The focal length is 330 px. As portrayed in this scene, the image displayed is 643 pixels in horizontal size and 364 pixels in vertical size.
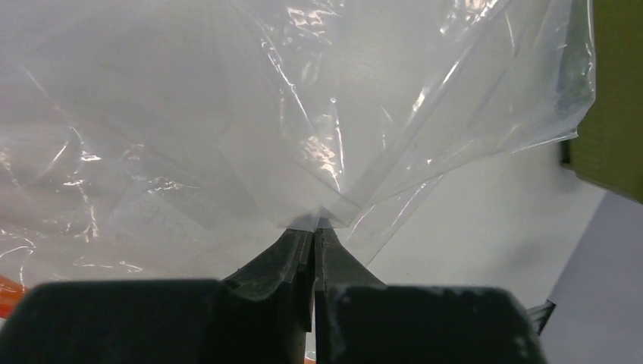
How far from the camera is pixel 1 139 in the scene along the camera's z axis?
0.162 meters

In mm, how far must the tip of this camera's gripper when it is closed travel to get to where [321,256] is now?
53

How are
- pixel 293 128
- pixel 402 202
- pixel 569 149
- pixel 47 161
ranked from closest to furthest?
1. pixel 47 161
2. pixel 293 128
3. pixel 402 202
4. pixel 569 149

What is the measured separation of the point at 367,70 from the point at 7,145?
0.226m

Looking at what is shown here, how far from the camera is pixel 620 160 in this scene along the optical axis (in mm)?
407

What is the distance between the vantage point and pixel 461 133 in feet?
1.123

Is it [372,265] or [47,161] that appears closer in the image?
[47,161]

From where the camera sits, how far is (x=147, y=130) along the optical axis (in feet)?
0.635

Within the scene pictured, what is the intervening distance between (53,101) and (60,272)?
0.105 meters

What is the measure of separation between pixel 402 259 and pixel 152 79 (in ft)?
1.003

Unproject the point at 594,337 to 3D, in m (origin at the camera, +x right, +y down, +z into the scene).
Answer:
(0.569, 0.320, 0.689)

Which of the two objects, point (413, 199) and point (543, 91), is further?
point (543, 91)

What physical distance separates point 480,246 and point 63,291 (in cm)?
50.5

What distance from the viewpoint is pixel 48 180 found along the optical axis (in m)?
0.178

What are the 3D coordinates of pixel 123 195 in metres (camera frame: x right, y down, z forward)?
(-0.125, 0.006, 0.201)

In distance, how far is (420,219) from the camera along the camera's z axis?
36.6cm

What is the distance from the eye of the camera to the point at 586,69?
0.368 m

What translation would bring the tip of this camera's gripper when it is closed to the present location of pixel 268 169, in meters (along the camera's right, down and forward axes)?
(-0.038, -0.029, 0.100)

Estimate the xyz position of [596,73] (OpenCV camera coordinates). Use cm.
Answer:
(30.0, -12.5, 36.1)

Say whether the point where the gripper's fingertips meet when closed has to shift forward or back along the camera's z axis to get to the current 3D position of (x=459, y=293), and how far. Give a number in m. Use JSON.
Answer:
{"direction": "back", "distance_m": 0.116}

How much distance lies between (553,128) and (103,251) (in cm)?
50.5

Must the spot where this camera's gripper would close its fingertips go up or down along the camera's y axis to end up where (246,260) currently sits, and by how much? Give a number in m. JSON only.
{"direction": "down", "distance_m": 0.044}

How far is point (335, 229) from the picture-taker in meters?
0.308

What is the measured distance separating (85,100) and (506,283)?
635mm

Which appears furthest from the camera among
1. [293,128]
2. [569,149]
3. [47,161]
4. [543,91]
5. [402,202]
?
[569,149]

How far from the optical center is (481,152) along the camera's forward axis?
0.374m

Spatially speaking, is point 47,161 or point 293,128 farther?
point 293,128
